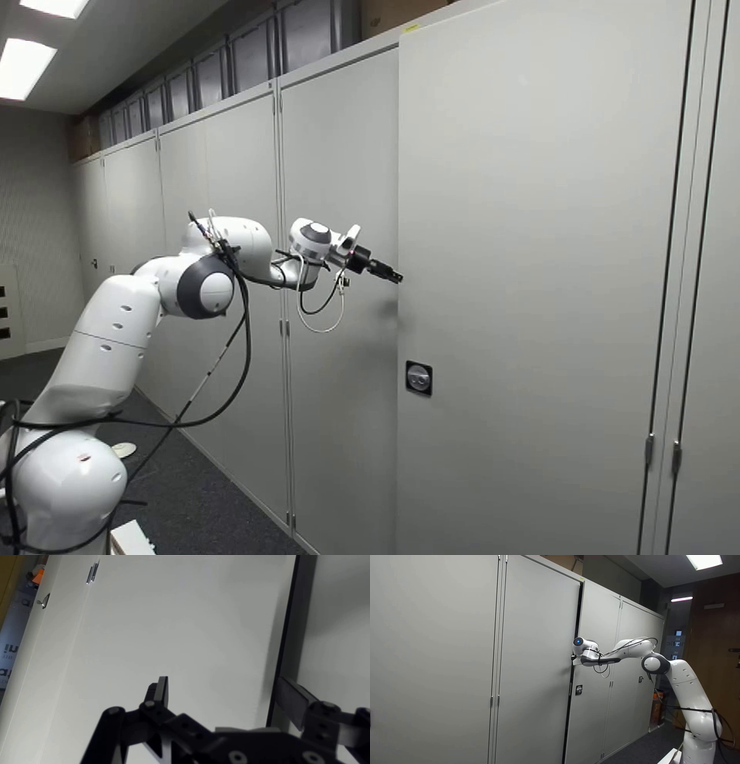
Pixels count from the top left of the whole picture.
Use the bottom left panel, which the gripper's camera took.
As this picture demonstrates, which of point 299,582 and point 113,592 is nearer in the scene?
point 299,582

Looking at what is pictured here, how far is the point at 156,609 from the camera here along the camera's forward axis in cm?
35.2

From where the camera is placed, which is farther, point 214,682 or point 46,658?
point 46,658

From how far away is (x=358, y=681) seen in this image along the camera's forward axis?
15.3 cm

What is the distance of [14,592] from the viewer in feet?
7.303

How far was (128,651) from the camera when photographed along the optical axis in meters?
0.387

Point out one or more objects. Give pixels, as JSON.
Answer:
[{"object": "glass panel", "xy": [17, 620]}]

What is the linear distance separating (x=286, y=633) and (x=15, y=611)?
2.927 metres

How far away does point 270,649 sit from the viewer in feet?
0.644

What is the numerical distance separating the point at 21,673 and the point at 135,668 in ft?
4.174

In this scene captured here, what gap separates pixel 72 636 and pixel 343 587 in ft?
2.331

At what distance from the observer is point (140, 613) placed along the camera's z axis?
38.7 cm

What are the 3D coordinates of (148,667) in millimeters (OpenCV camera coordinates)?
(-56, 14, 328)

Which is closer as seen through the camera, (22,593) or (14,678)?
(14,678)

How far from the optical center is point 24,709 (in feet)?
3.003

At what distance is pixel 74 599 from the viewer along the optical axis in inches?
29.95

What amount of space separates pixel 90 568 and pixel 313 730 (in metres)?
0.784

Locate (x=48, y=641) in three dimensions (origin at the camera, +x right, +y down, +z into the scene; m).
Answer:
(-0.601, -0.078, 0.894)
